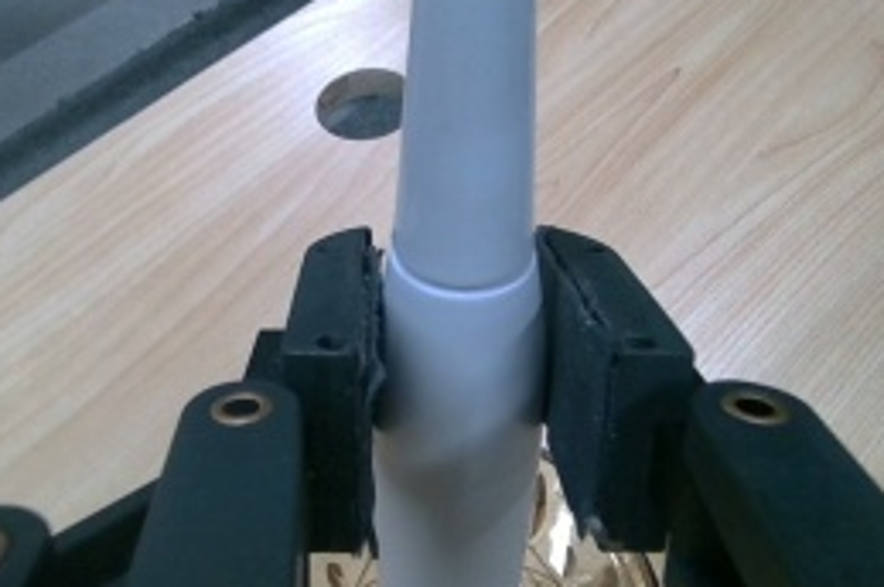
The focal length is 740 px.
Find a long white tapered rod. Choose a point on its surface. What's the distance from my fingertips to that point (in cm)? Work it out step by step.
Where the fingertips would meet: at (442, 298), depth ≈ 11.4 cm
Long white tapered rod: at (455, 445), depth ≈ 9.4 cm
Ahead = object depth - fingertip depth = 9.4 - 11.4 = -2.0 cm
Right of the fingertips ≈ 0.0 cm
Down from the fingertips ≈ 1.7 cm
Distance = sqrt(ahead^2 + right^2 + down^2) = sqrt((-2.0)^2 + 0.0^2 + 1.7^2) = 2.6 cm
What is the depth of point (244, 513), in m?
0.058
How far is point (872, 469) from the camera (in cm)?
23.3
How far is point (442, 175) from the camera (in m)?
0.084
